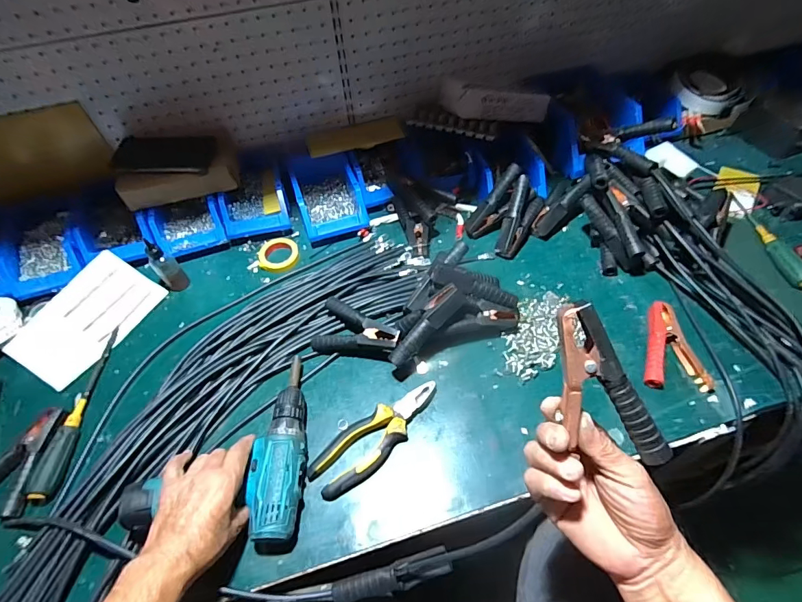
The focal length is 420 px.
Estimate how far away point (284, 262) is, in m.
0.743
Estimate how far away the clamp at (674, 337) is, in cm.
60.3
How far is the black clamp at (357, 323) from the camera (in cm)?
63.3
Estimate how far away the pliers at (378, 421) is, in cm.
55.5
